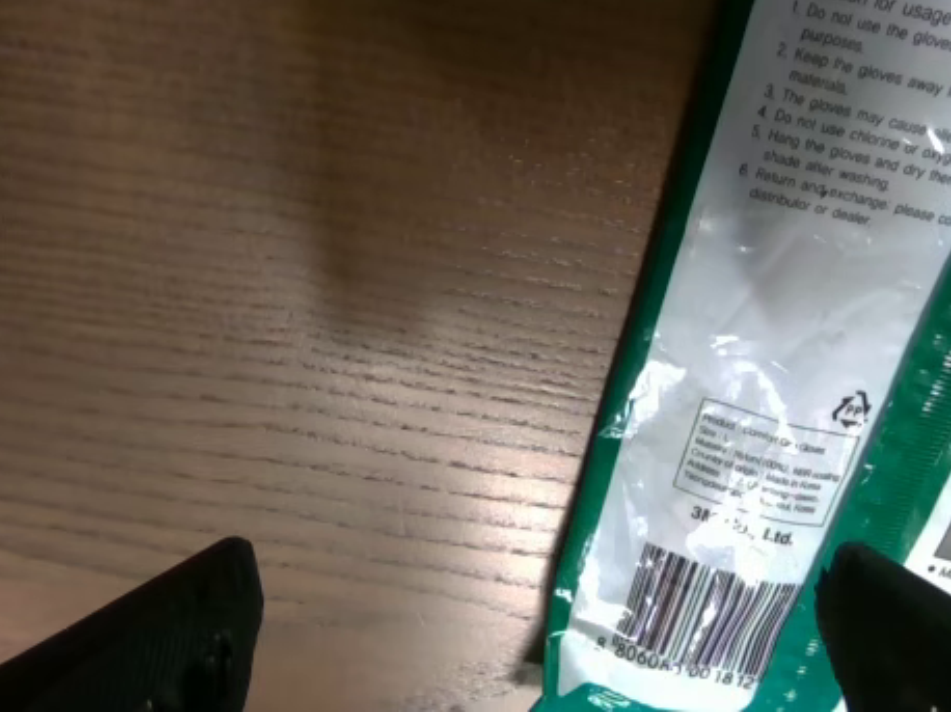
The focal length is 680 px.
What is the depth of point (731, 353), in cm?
13.7
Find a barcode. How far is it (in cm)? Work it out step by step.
Pixel: (704, 619)
Edges: (630, 594), (774, 635)
Apparent size = sqrt((774 - 630)**2 + (635 - 594)**2) = 150 px
Real size ~ 3.5 cm
Distance = focal length * real size / apparent size = 680 * 3.5 / 150 = 15.9 cm
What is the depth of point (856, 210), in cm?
12.5
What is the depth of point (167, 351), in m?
0.144
